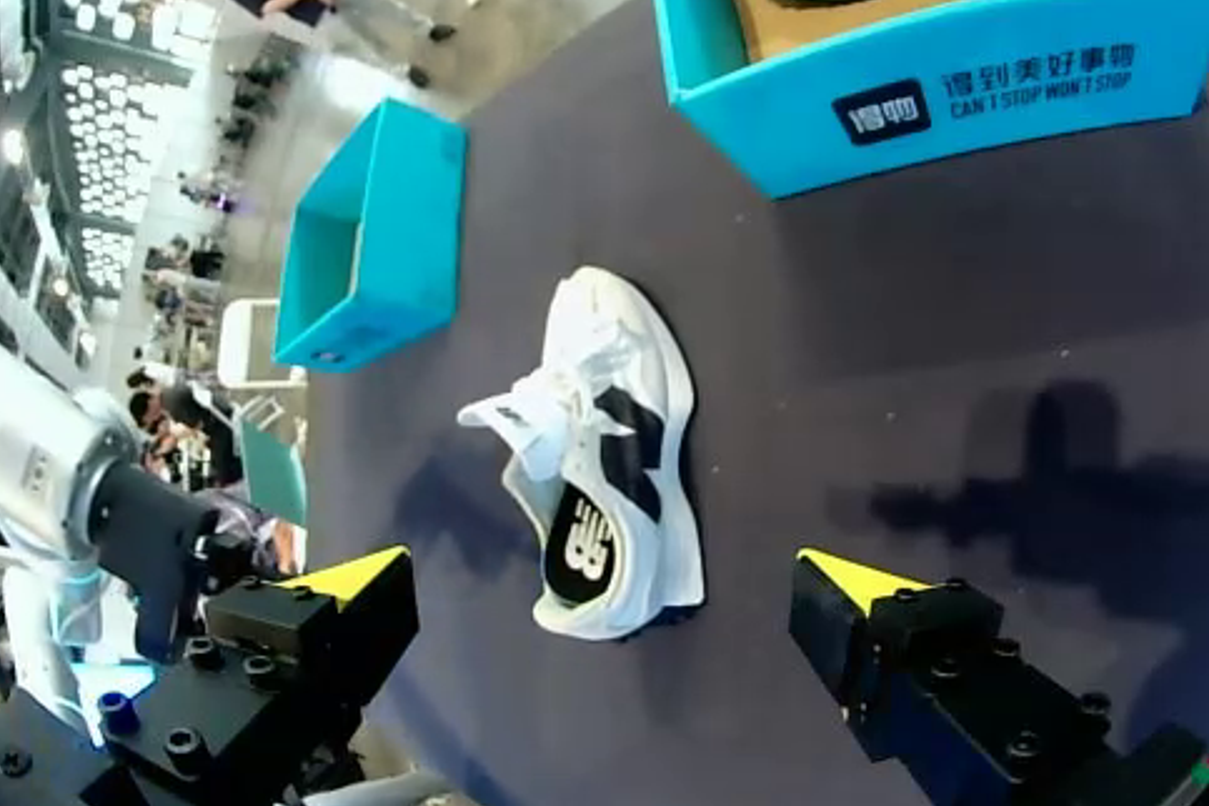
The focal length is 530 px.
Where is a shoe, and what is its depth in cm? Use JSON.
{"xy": [589, 426], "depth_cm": 34.8}
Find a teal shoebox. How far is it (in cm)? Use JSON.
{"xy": [967, 91], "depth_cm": 21.9}
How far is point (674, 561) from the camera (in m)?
0.360
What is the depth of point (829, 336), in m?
0.337
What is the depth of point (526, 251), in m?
0.557
